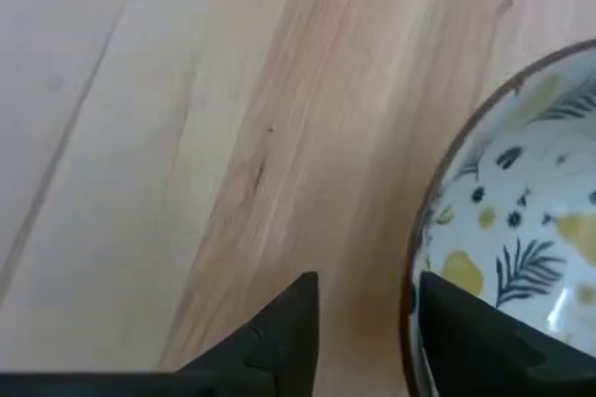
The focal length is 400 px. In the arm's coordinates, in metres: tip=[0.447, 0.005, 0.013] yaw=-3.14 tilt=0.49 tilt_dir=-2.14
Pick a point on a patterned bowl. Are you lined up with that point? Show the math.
Patterned bowl: at (570, 226)
Spot straight below the gripper: (342, 276)
Gap right in the image ≈ 0.071 m
Gap up in the image ≈ 0.017 m
Image right, in the arm's axes = (cos(yaw), sin(yaw)) = (cos(-3.14), sin(-3.14)) = (-1.000, -0.002)
Image up, in the arm's axes = (-sin(yaw), cos(yaw)) = (0.002, -1.000)
Move = gap right · image right + gap up · image up = 0.071 · (-1.000, -0.002) + 0.017 · (0.002, -1.000) = (-0.071, -0.017) m
Target = tip + move = (0.447, 0.005) + (-0.071, -0.017) = (0.376, -0.012) m
Length of the move = √((-0.071)² + (-0.017)²) = 0.073 m
Lined up (within 0.02 m)? 0.073 ≥ 0.02, so no
